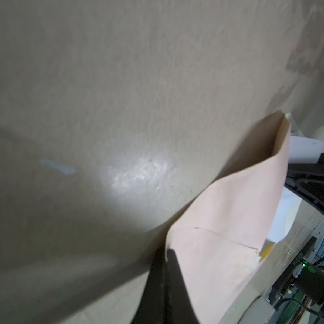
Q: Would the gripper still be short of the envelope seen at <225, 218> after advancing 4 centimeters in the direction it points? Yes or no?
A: no
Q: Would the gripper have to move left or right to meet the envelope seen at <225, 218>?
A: Right for the envelope seen at <225, 218>.
